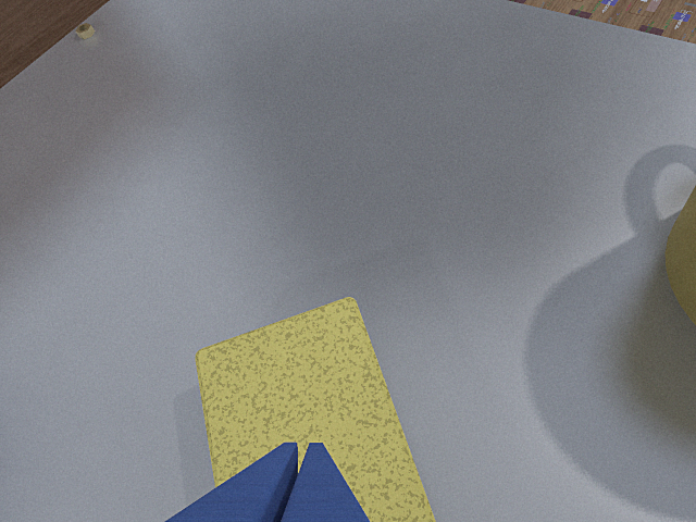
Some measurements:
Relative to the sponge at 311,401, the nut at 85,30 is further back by eighteen centimetres.
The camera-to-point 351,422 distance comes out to eighteen centimetres.
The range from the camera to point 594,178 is twenty-five centimetres.
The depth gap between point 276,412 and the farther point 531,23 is twelve centimetres.
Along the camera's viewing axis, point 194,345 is twenty-four centimetres out.
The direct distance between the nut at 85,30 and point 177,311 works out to twenty-four centimetres.
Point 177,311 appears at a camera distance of twenty-five centimetres.
